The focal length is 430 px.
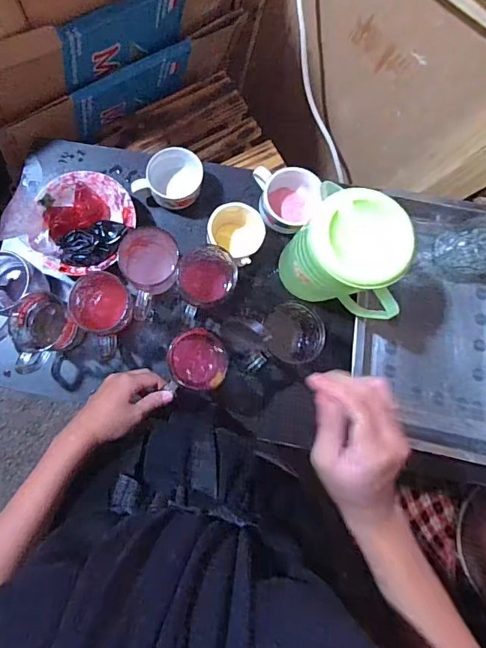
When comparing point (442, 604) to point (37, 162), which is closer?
point (442, 604)

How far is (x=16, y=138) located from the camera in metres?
0.64

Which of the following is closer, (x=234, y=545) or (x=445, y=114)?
(x=234, y=545)

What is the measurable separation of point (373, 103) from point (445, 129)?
0.14m

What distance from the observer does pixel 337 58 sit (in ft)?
2.51

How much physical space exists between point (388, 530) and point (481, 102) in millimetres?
598

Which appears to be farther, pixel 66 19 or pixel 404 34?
pixel 404 34

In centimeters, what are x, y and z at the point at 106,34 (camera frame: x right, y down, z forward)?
(-21.7, -47.1, 59.1)

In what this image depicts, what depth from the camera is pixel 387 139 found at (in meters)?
0.84

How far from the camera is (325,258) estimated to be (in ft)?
1.63

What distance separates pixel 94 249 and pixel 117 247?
33mm

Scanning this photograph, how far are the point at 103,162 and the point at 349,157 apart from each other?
1.828 feet

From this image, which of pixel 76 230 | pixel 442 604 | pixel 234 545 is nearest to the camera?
pixel 234 545

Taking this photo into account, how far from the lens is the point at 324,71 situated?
811 millimetres

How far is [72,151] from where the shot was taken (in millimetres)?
635

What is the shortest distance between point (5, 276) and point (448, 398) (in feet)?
2.11

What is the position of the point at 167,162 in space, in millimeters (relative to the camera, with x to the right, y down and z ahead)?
(-114, -249, 611)

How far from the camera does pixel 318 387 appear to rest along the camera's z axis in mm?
377

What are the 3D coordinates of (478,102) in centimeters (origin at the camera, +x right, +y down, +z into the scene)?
(34.5, -34.0, 65.8)

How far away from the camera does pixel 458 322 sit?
0.71 m

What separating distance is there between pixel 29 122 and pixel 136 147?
201mm

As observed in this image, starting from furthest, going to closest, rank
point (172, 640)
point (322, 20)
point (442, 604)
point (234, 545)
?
point (322, 20), point (442, 604), point (234, 545), point (172, 640)

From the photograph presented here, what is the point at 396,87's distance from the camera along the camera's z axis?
73.4cm
